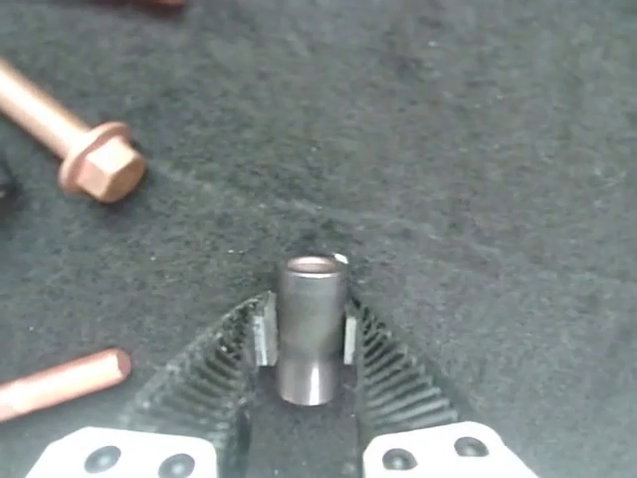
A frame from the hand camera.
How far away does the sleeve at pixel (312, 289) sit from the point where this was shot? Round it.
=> The camera is 0.11 m from the sleeve at pixel (312, 289).
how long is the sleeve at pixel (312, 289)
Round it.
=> 0.04 m.
